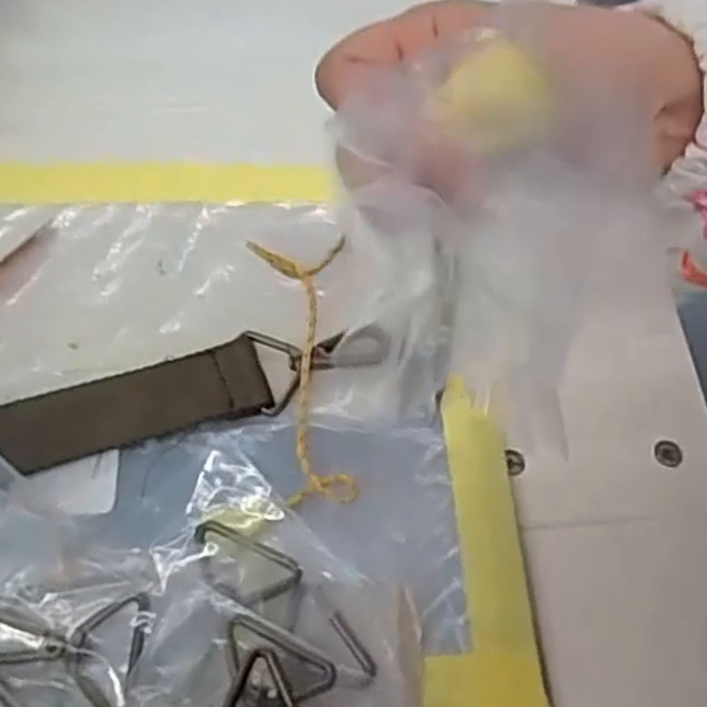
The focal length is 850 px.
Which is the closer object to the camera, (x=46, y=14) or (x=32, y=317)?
(x=32, y=317)

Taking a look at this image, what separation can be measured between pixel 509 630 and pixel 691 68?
0.206 m

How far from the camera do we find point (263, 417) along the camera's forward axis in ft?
1.152

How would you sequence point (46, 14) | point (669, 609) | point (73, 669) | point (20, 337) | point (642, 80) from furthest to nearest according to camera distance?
1. point (46, 14)
2. point (20, 337)
3. point (669, 609)
4. point (73, 669)
5. point (642, 80)

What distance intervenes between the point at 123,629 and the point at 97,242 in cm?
18.4

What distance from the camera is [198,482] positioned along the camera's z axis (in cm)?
33.1

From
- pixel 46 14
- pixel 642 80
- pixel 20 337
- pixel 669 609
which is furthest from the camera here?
pixel 46 14

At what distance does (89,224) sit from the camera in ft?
1.332

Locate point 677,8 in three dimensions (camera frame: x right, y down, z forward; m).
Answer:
(0.091, -0.097, 0.237)

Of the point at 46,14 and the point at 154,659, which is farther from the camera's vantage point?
the point at 46,14

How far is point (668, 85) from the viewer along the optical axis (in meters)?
0.236

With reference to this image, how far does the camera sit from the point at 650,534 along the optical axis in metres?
0.341

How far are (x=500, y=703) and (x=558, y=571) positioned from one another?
2.18 inches

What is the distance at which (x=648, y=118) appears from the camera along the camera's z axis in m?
0.241

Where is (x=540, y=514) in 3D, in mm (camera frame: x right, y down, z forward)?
(75, 65, 341)

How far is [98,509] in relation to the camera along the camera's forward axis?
0.327 m

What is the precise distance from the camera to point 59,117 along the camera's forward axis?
464 mm

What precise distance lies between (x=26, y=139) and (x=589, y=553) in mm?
351

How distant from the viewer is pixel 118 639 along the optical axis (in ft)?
0.987

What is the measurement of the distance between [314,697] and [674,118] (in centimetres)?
22.1

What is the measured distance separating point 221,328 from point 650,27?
0.216 metres

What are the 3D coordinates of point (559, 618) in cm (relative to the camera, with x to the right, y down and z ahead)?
(8.0, 10.2, 32.7)

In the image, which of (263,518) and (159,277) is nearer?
(263,518)
